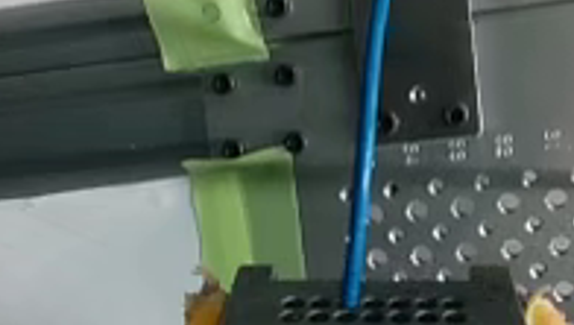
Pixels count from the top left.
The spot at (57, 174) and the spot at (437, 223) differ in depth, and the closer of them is the spot at (437, 223).
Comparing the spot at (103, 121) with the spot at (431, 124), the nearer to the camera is the spot at (431, 124).
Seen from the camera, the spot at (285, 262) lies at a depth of 15.8 inches.
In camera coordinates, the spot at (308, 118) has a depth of 15.4 inches.
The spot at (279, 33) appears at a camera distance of 15.4 inches.
